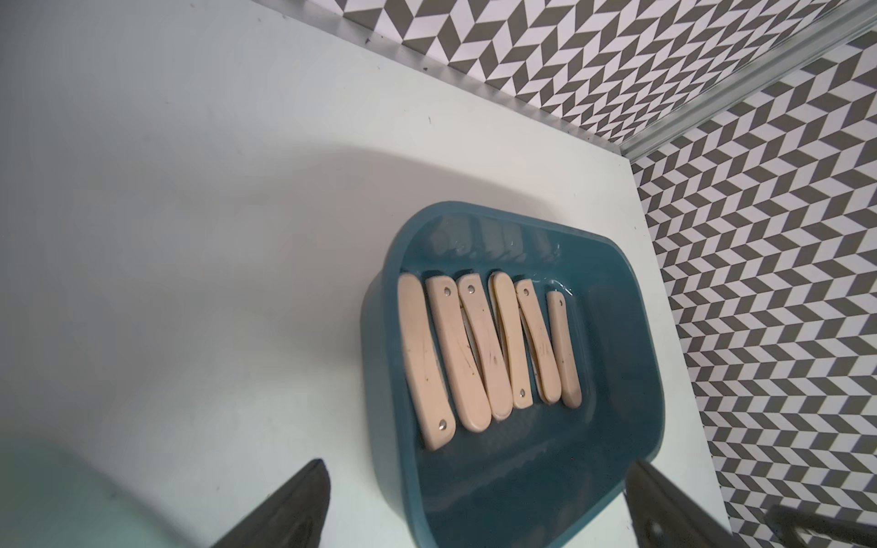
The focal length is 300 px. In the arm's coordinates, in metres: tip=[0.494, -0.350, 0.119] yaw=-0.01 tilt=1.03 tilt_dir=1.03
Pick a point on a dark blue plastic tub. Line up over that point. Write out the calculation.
Dark blue plastic tub: at (519, 482)
Going straight down, the gripper lands at: (395, 455)
Gap right in the picture ≈ 0.115 m
Gap up in the picture ≈ -0.025 m
Picture right, in the arm's axes = (cos(yaw), sin(yaw)) = (cos(-0.01), sin(-0.01)) = (1.000, -0.010)
Picture up, in the arm's axes = (-sin(yaw), cos(yaw)) = (0.010, 1.000)
Move = gap right × picture right + gap up × picture up = 0.115 × (1.000, -0.010) + (-0.025) × (0.010, 1.000) = (0.115, -0.026) m
Goal = tip + move = (0.494, -0.350) + (0.115, -0.026) = (0.609, -0.376) m
Length of the move = √(0.115² + (-0.026)²) = 0.118 m
Lined up to begin with (within 0.02 m)? 0.118 ≥ 0.02, so no
